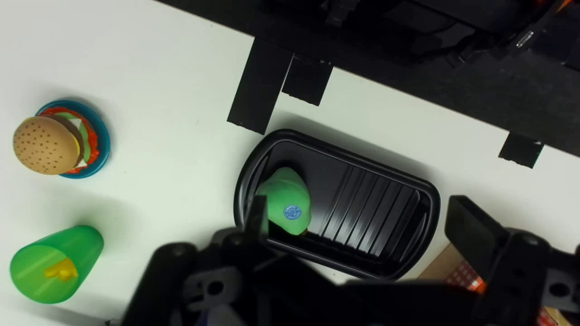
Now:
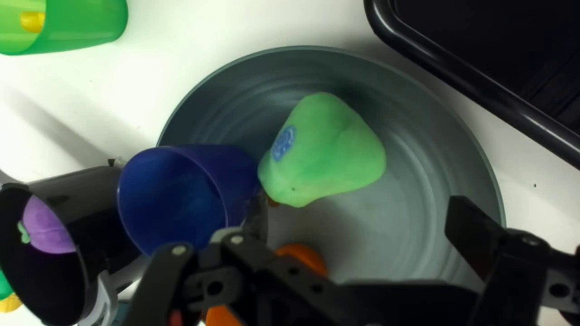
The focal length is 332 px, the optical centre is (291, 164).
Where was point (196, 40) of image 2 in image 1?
[151, 245]
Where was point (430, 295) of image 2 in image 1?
on the gripper
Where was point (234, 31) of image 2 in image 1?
[173, 237]
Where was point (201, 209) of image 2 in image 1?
out of view
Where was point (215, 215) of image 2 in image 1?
out of view
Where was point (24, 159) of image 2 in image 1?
out of view
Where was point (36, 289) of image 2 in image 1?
out of view
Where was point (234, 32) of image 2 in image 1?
[173, 237]
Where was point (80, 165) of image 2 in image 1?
out of view
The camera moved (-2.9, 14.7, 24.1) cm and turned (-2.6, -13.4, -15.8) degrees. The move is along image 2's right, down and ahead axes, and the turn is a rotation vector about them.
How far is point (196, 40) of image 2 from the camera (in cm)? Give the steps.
Match in image 1: (151, 245)
Lens distortion: small
Without the rotation = (151, 245) rotated by (2.6, 13.4, 15.8) degrees = (222, 196)
Shift in y = 196 - 40 = 156 px
Pixels from centre = 196 - 164 = 32 px
Depth = (focal length * move down - pixels from centre * move ahead) / shift = (332 * 14.7 - 32 * 24.1) / 156 = (4880.4 - 771.2) / 156 = 4109.2 / 156 = 26.3 cm
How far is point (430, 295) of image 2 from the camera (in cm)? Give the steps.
Match in image 1: it moves with the camera, so can't triangulate
Estimated depth ≈ 9.1 cm
